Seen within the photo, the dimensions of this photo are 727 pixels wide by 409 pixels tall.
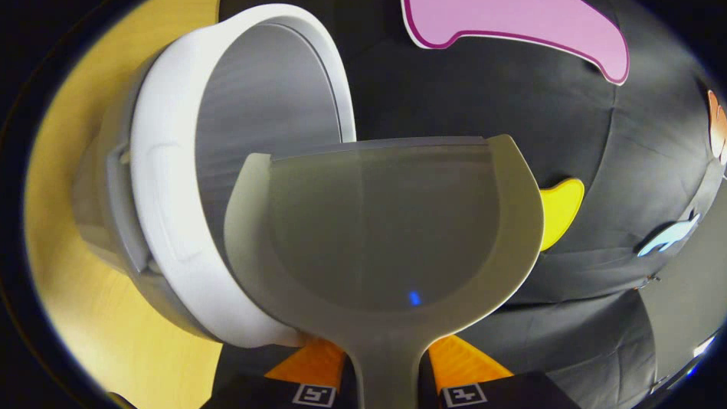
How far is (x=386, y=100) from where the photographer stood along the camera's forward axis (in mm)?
292

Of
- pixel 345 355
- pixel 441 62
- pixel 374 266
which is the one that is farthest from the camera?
pixel 441 62

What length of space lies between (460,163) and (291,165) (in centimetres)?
13.1

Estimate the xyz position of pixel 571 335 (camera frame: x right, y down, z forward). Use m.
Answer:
(0.727, 0.527, 0.505)

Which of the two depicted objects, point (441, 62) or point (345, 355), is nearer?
point (345, 355)

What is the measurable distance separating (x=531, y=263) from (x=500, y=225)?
0.04m

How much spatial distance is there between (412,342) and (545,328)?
76.0 cm

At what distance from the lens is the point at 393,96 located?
0.29 metres

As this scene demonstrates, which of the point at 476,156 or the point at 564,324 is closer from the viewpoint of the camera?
the point at 476,156

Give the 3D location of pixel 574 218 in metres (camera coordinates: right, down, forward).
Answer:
(0.384, 0.024, 0.326)

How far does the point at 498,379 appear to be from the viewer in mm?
57

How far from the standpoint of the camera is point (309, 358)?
0.09 metres

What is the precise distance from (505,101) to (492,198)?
196 millimetres

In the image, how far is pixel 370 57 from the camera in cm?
25.9

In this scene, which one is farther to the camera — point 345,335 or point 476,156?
point 476,156

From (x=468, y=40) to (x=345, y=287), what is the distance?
0.33m

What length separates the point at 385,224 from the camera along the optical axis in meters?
0.16

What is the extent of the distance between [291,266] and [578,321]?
96.0 cm

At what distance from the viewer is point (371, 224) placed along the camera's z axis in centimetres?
16.1

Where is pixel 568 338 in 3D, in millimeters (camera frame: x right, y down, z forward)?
(713, 538, 505)

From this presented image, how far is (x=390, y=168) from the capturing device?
17.4cm

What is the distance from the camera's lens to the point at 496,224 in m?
0.14

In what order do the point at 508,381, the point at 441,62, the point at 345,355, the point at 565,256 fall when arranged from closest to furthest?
the point at 508,381, the point at 345,355, the point at 441,62, the point at 565,256
